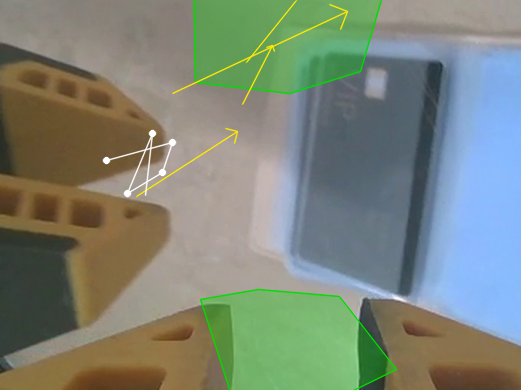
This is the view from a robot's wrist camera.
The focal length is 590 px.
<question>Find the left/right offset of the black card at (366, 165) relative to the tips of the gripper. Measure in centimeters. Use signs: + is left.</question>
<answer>-2.5</answer>
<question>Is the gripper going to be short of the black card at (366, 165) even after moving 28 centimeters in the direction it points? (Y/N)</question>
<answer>N</answer>
